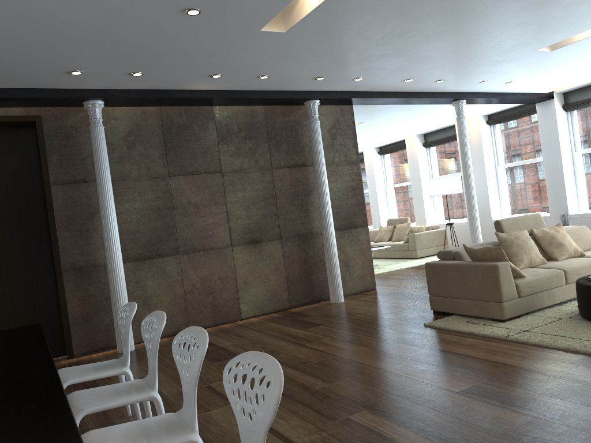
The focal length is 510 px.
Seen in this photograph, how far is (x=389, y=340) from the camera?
487 centimetres

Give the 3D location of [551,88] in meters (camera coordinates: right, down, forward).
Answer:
(4.61, -2.40, 9.22)

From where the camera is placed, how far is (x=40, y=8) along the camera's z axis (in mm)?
3674

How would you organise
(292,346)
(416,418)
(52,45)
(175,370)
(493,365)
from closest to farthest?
(416,418) → (493,365) → (52,45) → (175,370) → (292,346)

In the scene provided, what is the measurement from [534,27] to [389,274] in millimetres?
5101

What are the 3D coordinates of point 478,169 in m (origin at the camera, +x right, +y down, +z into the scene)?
(4.09, -1.17, 11.44)

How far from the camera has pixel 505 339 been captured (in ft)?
14.4

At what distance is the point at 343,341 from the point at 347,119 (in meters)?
3.97

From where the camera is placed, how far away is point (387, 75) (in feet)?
22.4

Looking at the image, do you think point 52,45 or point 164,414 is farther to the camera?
point 52,45

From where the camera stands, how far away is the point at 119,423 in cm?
360

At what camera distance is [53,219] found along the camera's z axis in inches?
230

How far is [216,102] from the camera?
6669 millimetres

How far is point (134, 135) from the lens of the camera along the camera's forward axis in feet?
20.8

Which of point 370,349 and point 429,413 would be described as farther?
point 370,349

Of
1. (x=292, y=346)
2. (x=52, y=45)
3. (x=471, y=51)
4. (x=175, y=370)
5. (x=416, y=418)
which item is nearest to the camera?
(x=416, y=418)

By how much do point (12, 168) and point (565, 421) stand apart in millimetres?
5900

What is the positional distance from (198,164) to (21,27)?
299cm

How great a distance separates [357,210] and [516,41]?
316cm

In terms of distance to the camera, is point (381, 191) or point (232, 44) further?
point (381, 191)

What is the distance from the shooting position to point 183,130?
21.8 feet

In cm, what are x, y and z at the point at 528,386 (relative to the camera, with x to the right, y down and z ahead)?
(150, 106, 330)

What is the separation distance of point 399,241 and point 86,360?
8371mm
